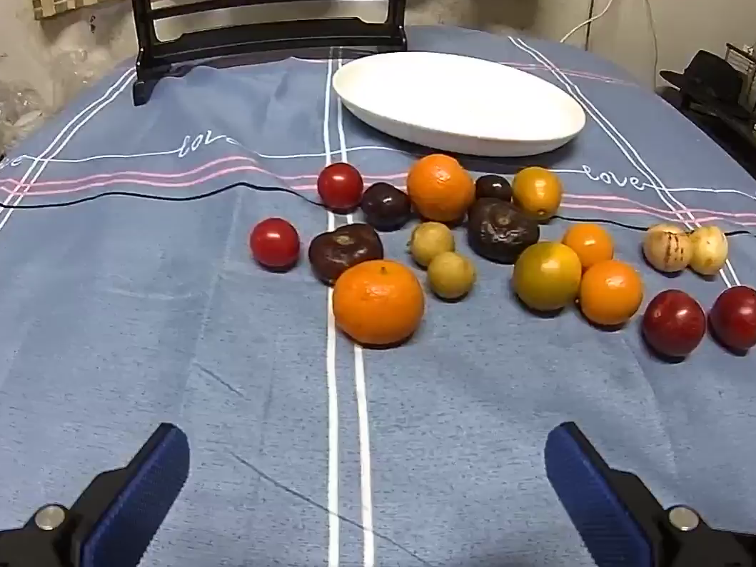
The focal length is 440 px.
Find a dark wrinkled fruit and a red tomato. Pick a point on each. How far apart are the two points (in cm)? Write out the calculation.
Dark wrinkled fruit: at (348, 245), depth ≈ 24.2 cm
Red tomato: at (276, 245), depth ≈ 24.4 cm
Gap across the image ≈ 4.0 cm
Depth gap = 24.4 - 24.2 = 0.2 cm
Distance = √(gap across the image² + depth gap²) = √(4.0² + 0.2²) = 4.0 cm
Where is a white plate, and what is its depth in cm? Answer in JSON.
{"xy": [450, 103], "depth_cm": 43.1}
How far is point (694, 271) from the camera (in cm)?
26.8
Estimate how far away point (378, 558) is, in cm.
14.5
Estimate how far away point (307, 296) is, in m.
0.24
